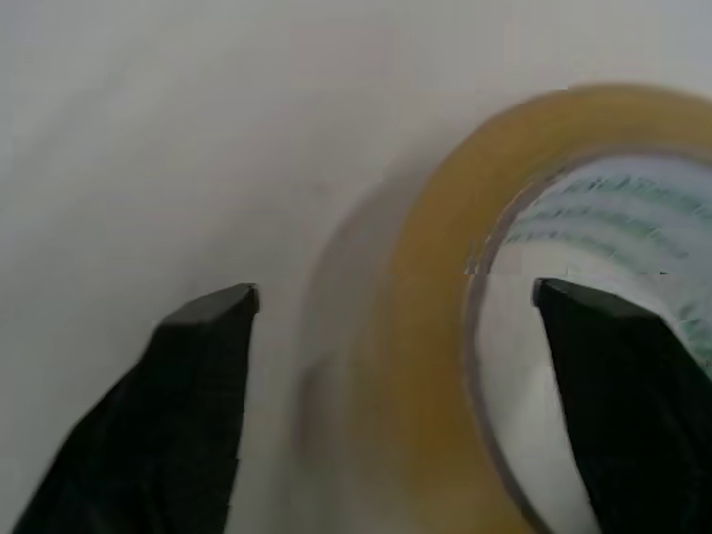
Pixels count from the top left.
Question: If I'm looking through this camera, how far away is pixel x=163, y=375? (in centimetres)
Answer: ~7.0 cm.

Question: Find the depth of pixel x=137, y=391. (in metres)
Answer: ~0.068 m.

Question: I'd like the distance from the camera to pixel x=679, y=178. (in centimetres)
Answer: ~11.5 cm.

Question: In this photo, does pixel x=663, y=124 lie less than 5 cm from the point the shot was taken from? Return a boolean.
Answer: False

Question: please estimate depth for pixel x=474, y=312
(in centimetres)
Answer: ~9.4 cm.

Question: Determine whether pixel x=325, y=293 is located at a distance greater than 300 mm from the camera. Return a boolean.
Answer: False

